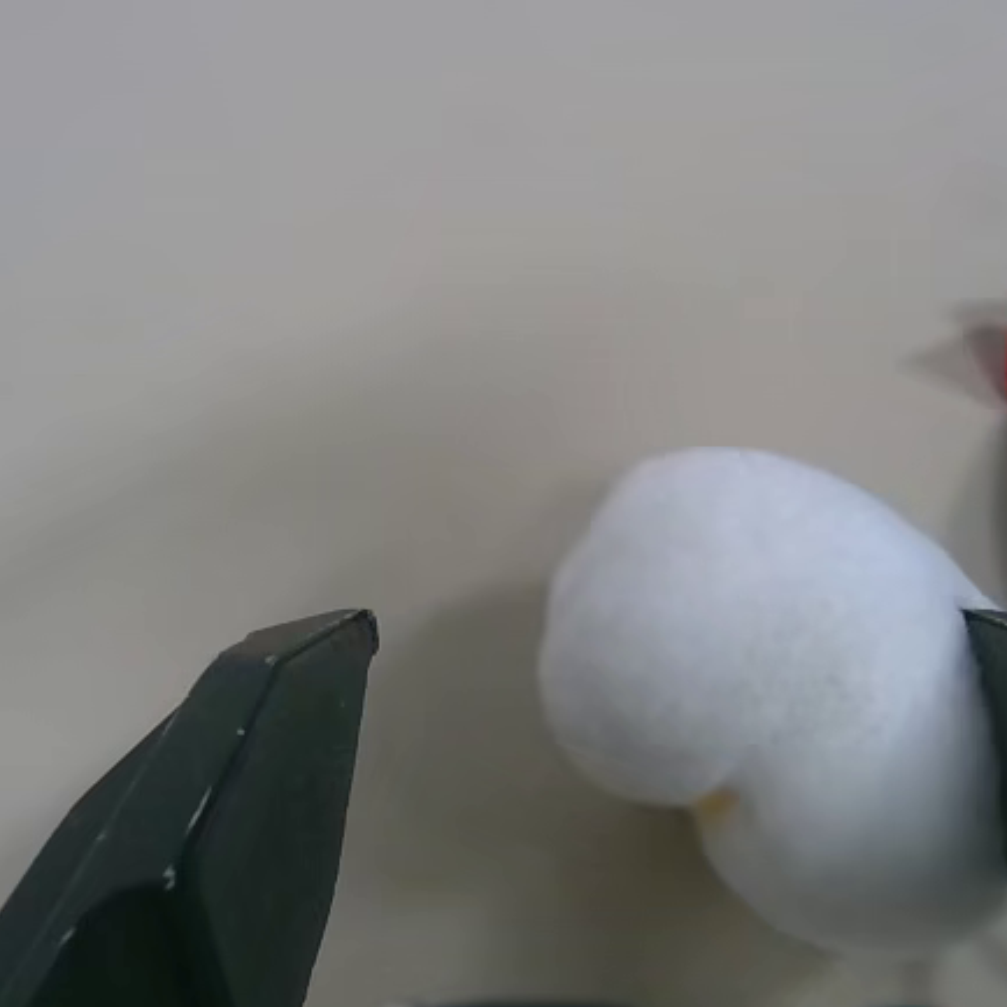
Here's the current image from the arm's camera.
The camera depth at the white pom-pom is 0.090 meters.
The width across the white pom-pom works out to 0.053 meters.
